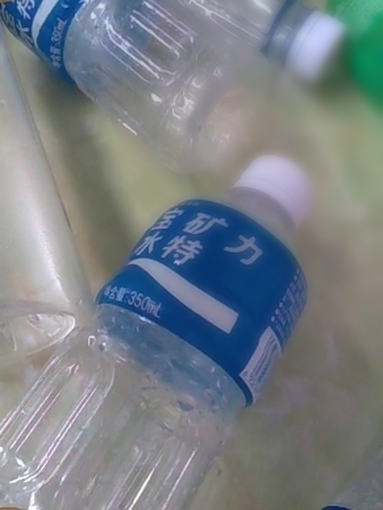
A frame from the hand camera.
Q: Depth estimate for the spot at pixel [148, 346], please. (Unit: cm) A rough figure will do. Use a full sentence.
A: The camera sees the spot at pixel [148, 346] at a depth of 14 centimeters.
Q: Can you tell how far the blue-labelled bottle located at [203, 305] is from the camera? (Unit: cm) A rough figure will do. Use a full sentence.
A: The blue-labelled bottle located at [203, 305] appears at a camera distance of 15 centimeters.
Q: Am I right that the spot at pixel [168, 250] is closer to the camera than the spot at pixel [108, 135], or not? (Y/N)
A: Y
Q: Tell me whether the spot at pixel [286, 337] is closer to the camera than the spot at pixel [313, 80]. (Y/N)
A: Y
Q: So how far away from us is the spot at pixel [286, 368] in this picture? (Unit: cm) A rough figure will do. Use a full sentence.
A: Measured from the camera, the spot at pixel [286, 368] is 21 centimeters away.
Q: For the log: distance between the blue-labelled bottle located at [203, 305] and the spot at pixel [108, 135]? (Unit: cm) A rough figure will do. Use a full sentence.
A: From the blue-labelled bottle located at [203, 305] to the spot at pixel [108, 135] it is 13 centimeters.
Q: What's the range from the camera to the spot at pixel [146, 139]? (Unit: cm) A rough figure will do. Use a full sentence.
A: In camera coordinates, the spot at pixel [146, 139] has a depth of 23 centimeters.
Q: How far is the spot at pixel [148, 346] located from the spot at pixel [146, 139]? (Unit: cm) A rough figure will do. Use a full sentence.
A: The estimated distance from the spot at pixel [146, 139] to the spot at pixel [148, 346] is 12 centimeters.
